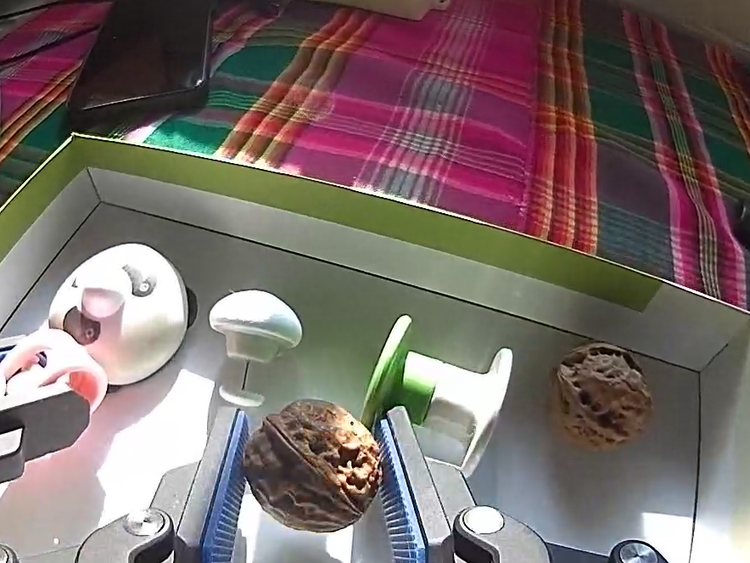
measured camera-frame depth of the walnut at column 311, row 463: 101mm.
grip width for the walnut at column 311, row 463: 28mm.
